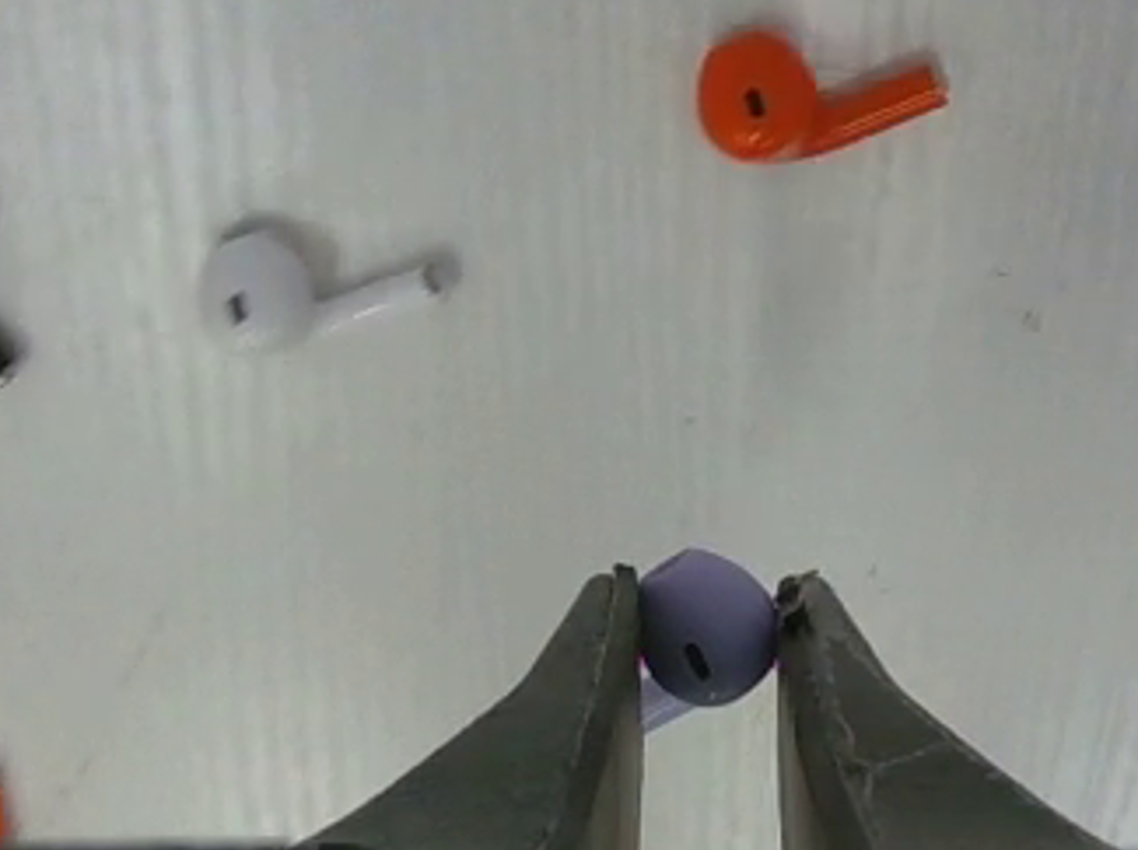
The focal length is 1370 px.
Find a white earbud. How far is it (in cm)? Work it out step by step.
Location: (260, 302)
Endpoints: (201, 288), (446, 288)
Size in pixels = 446 − 201 = 245 px
Real size ≈ 3.3 cm
Depth = focal length × real size ÷ size in pixels = 1370 × 3.3 ÷ 245 = 18.5 cm
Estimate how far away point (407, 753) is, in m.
0.23
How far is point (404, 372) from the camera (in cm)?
19.8
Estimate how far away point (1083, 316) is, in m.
0.20
